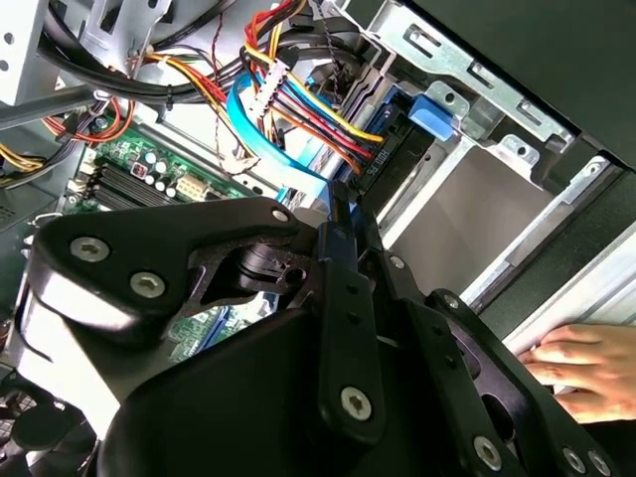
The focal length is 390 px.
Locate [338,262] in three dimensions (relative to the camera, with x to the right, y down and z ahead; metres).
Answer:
(0.006, 0.007, 0.105)

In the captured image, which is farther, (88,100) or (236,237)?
(88,100)

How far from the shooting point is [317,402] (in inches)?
2.50

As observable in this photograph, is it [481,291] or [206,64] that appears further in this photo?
[206,64]

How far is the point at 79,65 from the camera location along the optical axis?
19.8 cm

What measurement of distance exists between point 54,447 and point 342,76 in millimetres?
346

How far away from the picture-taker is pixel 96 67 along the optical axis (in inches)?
8.16

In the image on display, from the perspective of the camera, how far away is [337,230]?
4.81 inches

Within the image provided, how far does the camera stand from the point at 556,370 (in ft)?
1.176

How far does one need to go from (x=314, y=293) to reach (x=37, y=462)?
324 millimetres

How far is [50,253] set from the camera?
6.6 cm

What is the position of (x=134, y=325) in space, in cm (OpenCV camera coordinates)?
(-3.1, 1.5, 6.7)

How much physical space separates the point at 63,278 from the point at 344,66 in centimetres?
22.8

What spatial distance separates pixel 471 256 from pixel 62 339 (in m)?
0.193

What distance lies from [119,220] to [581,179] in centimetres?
15.3

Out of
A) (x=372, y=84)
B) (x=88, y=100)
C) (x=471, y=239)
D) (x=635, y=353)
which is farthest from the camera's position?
(x=635, y=353)

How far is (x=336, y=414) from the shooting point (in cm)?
6.2

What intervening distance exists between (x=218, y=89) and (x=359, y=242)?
0.460ft

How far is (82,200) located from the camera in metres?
0.304

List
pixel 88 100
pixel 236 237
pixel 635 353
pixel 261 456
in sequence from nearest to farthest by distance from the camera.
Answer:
pixel 261 456 → pixel 236 237 → pixel 88 100 → pixel 635 353

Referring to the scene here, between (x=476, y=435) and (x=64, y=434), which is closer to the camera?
(x=476, y=435)

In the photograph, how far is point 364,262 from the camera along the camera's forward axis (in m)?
0.130

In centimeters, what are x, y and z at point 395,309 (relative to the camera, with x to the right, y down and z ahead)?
(2.1, 1.9, 10.5)
